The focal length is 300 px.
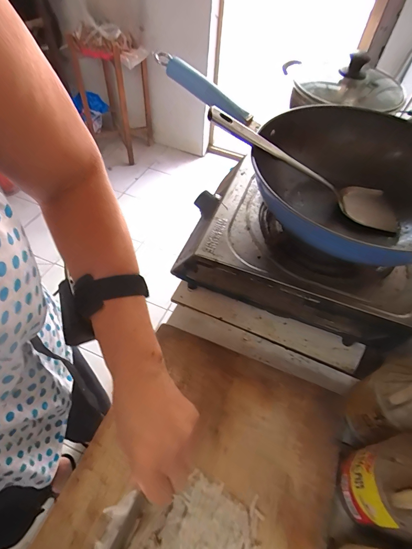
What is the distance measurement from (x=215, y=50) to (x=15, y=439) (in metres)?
2.314

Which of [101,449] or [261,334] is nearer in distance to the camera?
[101,449]

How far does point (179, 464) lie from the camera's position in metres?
0.279

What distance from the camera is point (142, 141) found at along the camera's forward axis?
91.52 inches

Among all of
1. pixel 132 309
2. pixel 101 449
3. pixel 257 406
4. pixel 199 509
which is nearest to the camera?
pixel 132 309

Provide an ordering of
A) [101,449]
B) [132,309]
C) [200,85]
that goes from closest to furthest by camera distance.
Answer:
[132,309]
[101,449]
[200,85]

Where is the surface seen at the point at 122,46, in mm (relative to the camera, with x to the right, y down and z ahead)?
(-468, -1274, 1695)

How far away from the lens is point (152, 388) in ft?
0.946

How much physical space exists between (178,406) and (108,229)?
7.23 inches

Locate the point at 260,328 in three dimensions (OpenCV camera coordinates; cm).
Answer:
(9.1, 9.0, 50.8)

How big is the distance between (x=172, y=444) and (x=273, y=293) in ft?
0.833

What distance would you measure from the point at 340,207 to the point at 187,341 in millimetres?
298

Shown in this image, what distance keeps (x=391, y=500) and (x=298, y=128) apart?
0.505 metres

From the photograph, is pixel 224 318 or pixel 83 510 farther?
pixel 224 318

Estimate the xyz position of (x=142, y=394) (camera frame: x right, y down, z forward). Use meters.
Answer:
(-0.060, 0.112, 0.284)

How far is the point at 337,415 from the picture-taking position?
0.409 meters

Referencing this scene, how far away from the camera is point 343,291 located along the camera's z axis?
43.1 centimetres

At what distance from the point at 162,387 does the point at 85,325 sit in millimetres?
111

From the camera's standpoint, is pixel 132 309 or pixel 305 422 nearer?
pixel 132 309

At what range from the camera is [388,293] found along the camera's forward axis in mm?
437

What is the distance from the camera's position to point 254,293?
0.469 metres

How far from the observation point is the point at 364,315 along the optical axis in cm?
42.0

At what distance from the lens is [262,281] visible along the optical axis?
0.440 metres
